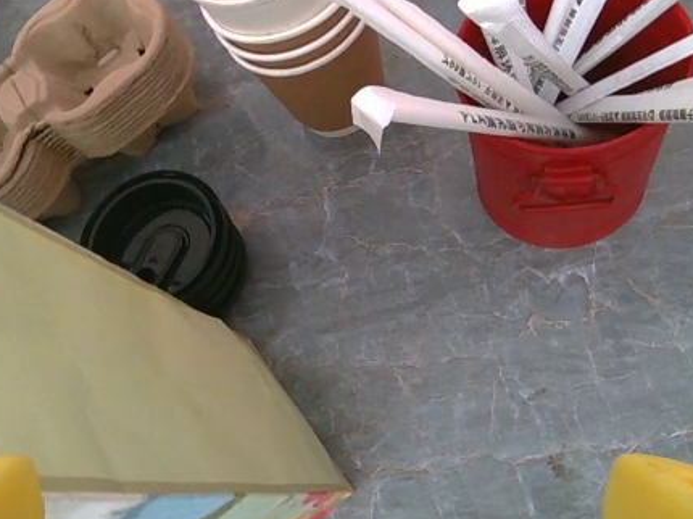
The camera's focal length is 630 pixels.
> Is the pixel column number of the paper bag located at (x=2, y=340) higher than that of the image's centre column?
(A) yes
(B) no
(B) no
> To crop the red cup located at (x=555, y=195) out of the photo while keeping the white strip located at (x=614, y=42), which edge should you trim from: top or bottom?
(A) top
(B) bottom
(B) bottom
> If this photo were printed as a transparency, would the paper bag located at (x=2, y=340) appear on the right or left when viewed face-up?
(A) left
(B) right
(A) left
> If the items were numbered upward starting from the bottom of the picture, which of the red cup located at (x=555, y=195) or the white strip located at (x=614, y=42) gets the larger number?
(A) the white strip
(B) the red cup
(A) the white strip
